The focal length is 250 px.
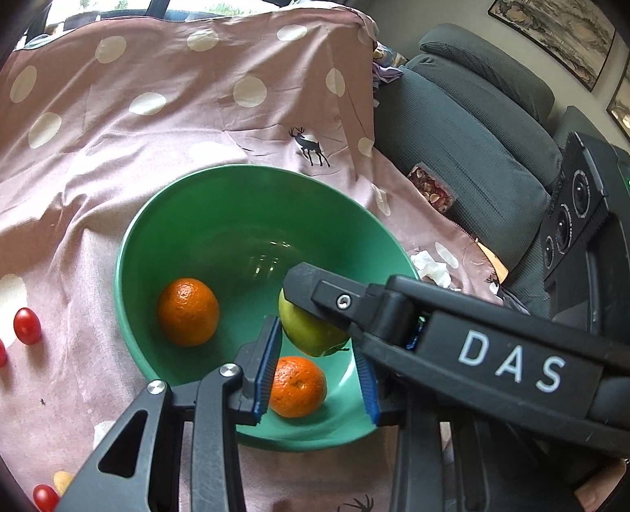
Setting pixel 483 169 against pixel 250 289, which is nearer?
pixel 250 289

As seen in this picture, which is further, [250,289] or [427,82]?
[427,82]

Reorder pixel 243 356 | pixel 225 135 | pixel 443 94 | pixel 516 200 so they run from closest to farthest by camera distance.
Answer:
pixel 243 356 < pixel 225 135 < pixel 516 200 < pixel 443 94

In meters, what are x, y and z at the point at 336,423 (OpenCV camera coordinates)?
(0.012, 0.102, 0.128)

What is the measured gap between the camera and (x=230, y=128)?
37.9cm

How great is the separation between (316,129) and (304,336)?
0.462 meters

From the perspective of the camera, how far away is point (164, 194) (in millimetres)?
141

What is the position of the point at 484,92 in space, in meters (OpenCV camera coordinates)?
(0.561, -0.551, 0.553)

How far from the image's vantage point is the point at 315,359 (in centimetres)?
18.9

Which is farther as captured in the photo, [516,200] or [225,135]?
[516,200]

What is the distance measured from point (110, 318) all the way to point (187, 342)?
5.6 centimetres

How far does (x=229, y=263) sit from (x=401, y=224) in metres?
0.348

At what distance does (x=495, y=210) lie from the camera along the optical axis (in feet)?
1.611

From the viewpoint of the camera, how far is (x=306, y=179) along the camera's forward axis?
0.214 meters

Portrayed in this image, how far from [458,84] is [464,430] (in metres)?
0.936

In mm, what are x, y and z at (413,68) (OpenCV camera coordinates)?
(353, -689, 668)

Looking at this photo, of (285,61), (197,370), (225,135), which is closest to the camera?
(197,370)

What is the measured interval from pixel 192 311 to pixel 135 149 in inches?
10.77

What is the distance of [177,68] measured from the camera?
31.7 cm

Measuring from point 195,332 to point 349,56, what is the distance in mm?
604

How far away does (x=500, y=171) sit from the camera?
50.2 cm

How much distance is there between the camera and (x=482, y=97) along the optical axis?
0.556 meters

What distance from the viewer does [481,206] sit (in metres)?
0.504
